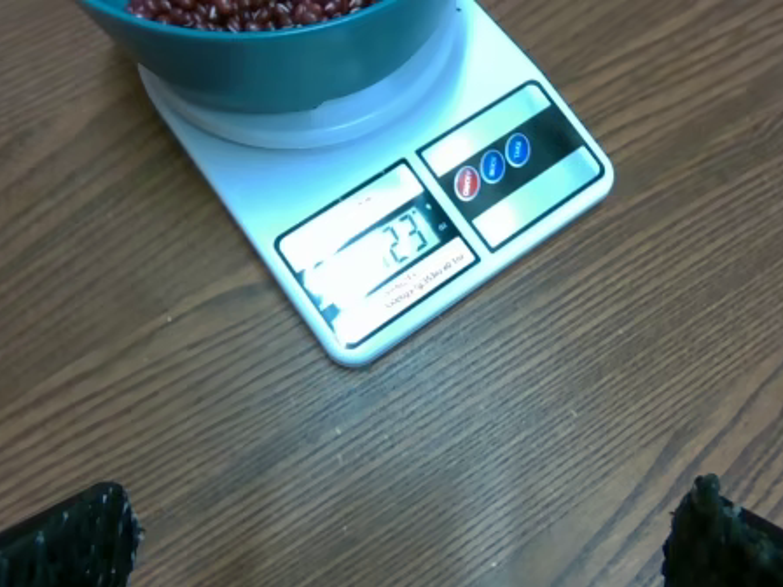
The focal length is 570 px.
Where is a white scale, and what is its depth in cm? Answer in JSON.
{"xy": [394, 191], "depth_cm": 24.2}
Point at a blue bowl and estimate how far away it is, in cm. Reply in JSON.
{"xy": [277, 70], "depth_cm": 18.3}
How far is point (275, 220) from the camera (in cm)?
23.7
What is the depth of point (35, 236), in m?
0.252
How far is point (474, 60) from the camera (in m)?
0.260
